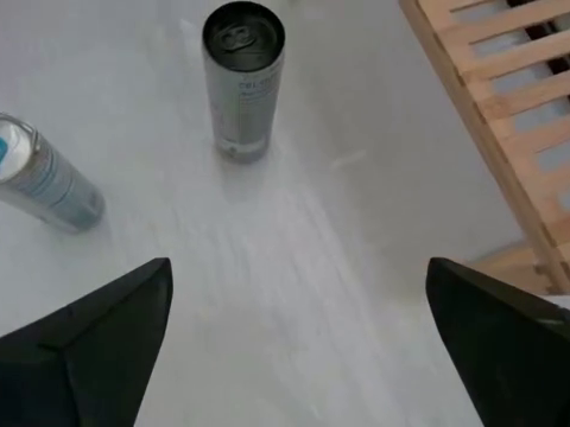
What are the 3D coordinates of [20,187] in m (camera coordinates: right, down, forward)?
(-0.176, -0.017, 0.246)

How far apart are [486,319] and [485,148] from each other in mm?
195

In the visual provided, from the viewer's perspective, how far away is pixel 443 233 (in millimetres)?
400

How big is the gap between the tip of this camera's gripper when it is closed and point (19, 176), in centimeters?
22.2

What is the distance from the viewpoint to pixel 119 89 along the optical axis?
15.77 inches

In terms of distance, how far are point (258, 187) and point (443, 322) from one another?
0.994ft

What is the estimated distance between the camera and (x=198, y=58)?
1.376 ft

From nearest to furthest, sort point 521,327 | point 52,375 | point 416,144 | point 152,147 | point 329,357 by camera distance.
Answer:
1. point 52,375
2. point 521,327
3. point 329,357
4. point 152,147
5. point 416,144

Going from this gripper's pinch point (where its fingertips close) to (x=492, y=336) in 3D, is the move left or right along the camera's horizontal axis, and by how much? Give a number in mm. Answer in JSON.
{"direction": "right", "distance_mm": 39}

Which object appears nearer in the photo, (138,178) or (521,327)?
(521,327)

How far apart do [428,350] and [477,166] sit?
0.20 meters

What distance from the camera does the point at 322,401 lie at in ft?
1.14

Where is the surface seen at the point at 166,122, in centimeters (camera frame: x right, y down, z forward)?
(-12.4, -9.5, 39.7)

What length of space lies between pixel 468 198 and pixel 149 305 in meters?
0.40

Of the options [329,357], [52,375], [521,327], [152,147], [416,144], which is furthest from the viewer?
[416,144]

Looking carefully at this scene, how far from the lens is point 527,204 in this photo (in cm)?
23.5

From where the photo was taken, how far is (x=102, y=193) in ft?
1.22

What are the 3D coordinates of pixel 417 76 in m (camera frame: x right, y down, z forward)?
(0.150, -0.156, 0.444)

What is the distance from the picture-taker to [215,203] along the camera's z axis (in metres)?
0.38

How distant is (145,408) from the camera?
1.082 feet

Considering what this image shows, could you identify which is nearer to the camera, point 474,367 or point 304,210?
point 474,367

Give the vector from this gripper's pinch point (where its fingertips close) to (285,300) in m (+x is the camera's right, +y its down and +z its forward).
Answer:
(-0.005, 0.064, 0.257)

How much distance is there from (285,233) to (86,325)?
320 millimetres

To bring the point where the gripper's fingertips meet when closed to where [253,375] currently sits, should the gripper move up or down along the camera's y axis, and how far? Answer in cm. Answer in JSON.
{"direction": "down", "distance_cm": 12.8}

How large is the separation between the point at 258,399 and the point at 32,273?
0.783ft

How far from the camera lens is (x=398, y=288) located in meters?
0.38

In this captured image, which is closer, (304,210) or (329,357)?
(329,357)
